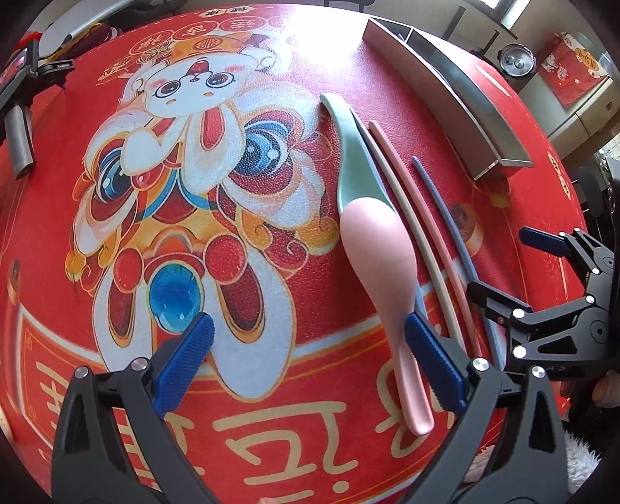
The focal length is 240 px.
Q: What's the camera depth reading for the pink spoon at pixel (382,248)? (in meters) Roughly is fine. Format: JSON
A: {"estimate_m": 0.11}
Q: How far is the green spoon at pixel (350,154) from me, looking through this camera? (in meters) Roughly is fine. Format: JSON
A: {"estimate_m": 0.14}
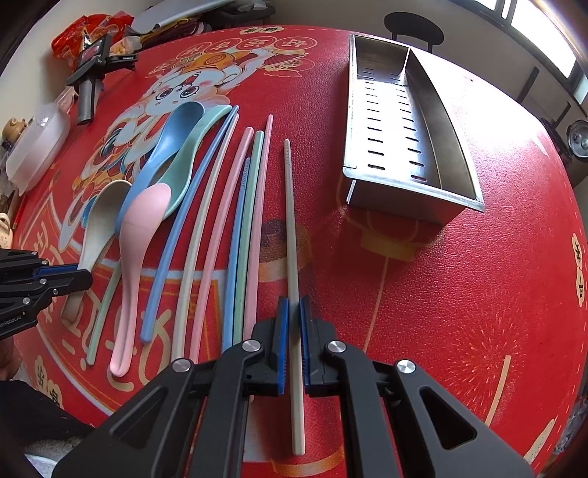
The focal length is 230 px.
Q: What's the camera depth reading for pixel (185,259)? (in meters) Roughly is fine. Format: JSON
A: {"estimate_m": 0.15}
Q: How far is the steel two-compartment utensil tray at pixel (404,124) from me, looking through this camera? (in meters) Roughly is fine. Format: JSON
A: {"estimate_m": 0.18}
